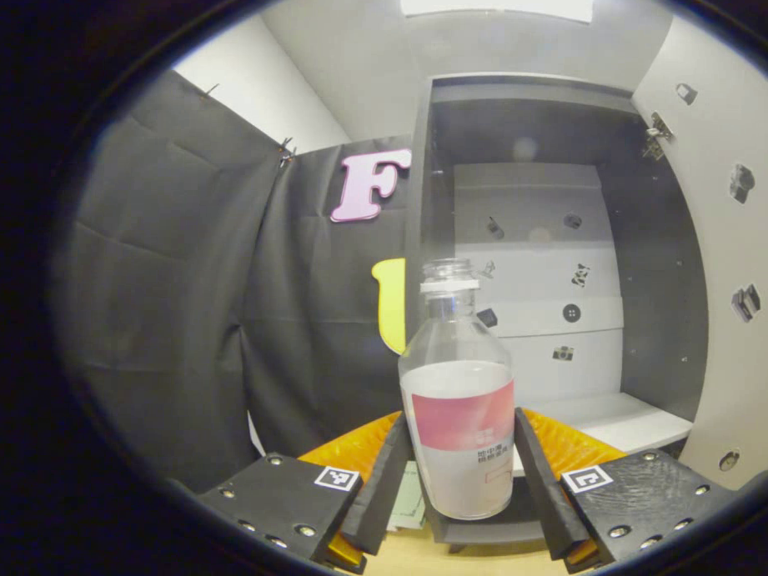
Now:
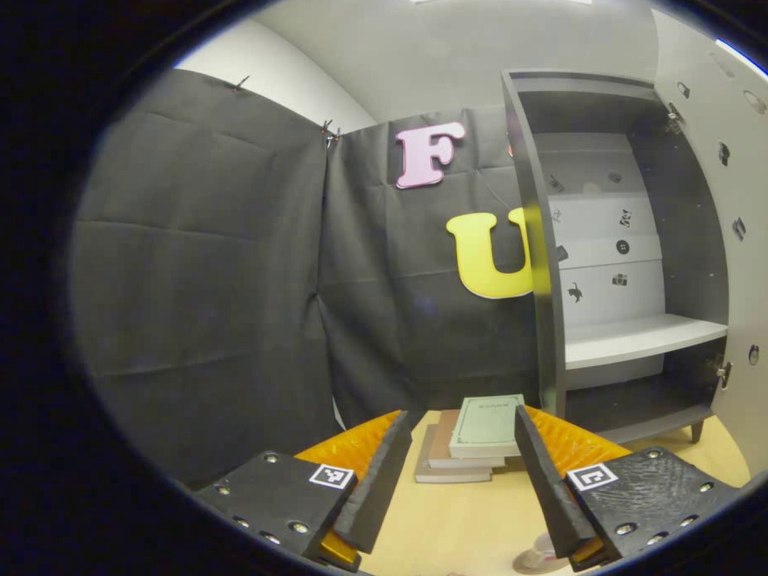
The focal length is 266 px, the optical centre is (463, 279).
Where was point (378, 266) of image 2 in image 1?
[299, 305]
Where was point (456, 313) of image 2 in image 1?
[372, 367]
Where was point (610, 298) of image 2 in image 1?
[548, 376]
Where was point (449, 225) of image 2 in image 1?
[375, 269]
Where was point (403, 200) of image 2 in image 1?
[333, 235]
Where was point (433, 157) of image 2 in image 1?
[373, 188]
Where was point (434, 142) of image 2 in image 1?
[379, 170]
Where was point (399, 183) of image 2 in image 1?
[333, 216]
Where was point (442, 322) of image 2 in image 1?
[356, 376]
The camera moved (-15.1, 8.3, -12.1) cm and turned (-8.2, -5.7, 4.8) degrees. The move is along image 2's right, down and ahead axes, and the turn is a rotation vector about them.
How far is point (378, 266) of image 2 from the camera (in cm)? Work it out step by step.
Match in image 1: (299, 305)
Lens distortion: too large to triangulate
Estimated depth ≈ 93.6 cm
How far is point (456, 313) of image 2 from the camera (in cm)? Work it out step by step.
Match in image 1: (372, 367)
Lens distortion: too large to triangulate
Estimated depth ≈ 88.5 cm
